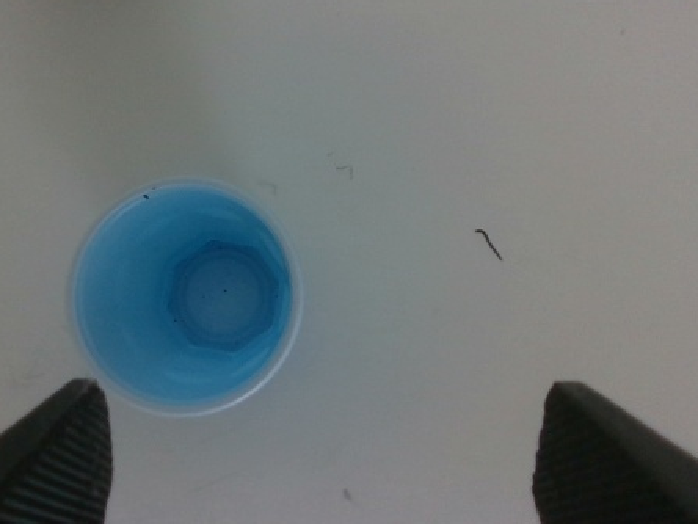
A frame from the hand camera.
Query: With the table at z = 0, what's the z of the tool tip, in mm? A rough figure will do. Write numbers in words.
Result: one hundred seventy millimetres
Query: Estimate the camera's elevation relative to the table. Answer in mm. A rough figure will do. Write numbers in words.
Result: two hundred ninety-two millimetres
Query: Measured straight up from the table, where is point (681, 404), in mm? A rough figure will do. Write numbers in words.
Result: zero millimetres
